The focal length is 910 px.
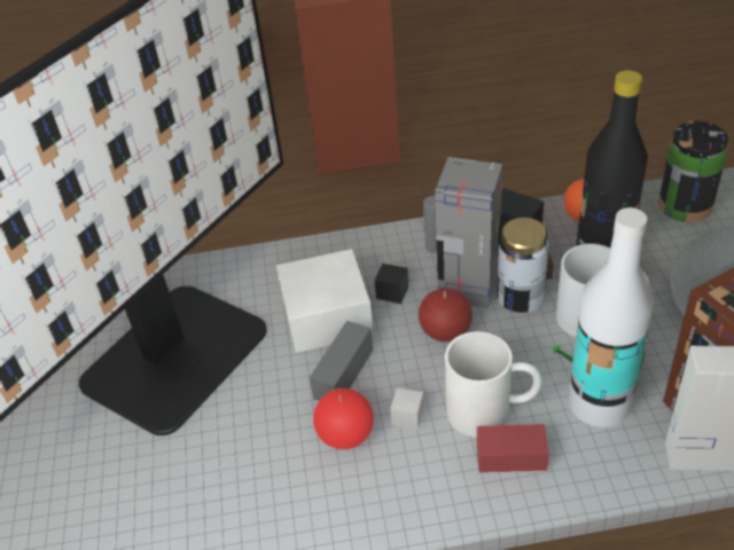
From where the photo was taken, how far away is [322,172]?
275.6 centimetres

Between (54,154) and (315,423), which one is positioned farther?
(315,423)

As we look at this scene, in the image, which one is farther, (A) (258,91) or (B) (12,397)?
(A) (258,91)

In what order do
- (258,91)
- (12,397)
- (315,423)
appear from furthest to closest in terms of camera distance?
(258,91)
(315,423)
(12,397)

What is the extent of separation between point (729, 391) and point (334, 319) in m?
0.489

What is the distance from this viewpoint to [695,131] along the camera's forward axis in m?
1.275

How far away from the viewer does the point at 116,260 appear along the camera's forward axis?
105.1 cm

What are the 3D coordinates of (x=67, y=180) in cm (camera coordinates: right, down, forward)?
(-31.1, -9.8, 94.5)

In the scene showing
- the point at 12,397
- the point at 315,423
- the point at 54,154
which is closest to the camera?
the point at 54,154

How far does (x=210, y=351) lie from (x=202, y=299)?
0.327ft

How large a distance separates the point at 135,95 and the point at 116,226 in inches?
5.91

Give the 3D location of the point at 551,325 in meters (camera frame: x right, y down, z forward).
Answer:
(0.246, 0.068, 1.215)

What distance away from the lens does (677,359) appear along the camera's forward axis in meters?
1.050

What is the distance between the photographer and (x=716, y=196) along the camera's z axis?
52.10 inches

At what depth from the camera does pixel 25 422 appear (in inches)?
45.86

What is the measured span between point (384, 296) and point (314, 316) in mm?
129

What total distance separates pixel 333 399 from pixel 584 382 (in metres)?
0.293

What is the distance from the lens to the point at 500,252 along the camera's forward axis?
3.876 ft

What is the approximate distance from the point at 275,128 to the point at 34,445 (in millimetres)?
511

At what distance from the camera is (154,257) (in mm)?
1107

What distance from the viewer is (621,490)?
1.032 metres

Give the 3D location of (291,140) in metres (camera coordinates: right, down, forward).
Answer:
(-0.239, -0.429, 2.902)

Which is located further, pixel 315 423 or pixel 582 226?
pixel 582 226
